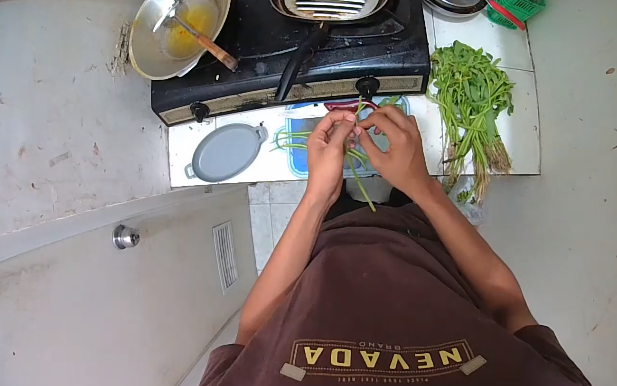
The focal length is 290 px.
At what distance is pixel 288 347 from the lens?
258 mm

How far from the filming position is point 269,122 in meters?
0.755

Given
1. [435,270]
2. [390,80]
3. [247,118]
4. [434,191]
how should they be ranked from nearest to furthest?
[435,270] < [434,191] < [390,80] < [247,118]

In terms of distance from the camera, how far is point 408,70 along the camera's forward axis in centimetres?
56.8

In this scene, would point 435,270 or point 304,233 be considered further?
point 304,233

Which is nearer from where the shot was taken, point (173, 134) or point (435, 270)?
point (435, 270)

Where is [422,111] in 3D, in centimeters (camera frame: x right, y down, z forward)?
(28.1, -20.9, 67.5)

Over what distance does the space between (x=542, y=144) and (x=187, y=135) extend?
1027 mm

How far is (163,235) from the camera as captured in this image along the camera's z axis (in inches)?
36.57

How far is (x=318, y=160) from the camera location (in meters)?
0.424

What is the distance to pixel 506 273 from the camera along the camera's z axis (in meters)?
0.357

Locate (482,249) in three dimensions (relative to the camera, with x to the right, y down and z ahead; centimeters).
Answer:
(25.7, 8.5, 37.3)

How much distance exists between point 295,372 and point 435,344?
0.447 ft

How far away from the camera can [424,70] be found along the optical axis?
56.4 centimetres

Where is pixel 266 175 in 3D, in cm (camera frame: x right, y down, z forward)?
(-24.8, -10.4, 168.7)

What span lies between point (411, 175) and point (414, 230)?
0.111 metres

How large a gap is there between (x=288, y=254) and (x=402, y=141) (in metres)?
0.232

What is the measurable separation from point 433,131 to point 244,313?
0.595 meters

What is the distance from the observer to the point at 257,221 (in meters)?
1.684

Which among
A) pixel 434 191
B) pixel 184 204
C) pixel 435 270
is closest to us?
pixel 435 270

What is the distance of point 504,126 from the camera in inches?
25.12

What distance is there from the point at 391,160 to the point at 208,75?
0.496 metres
